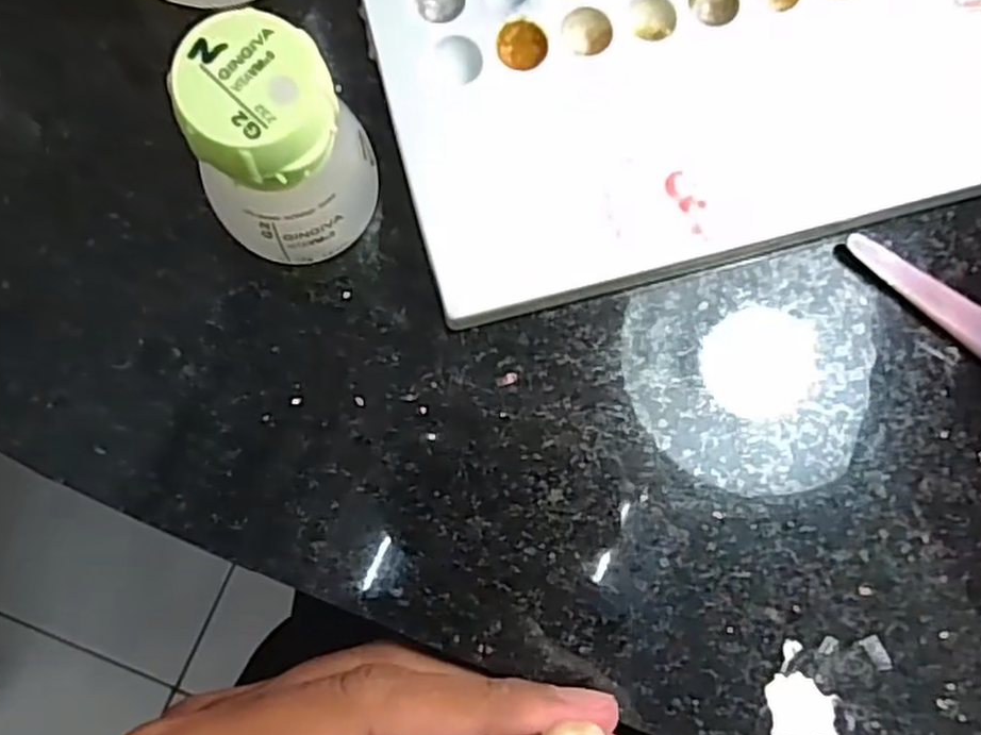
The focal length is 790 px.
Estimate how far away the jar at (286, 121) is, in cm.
14.2
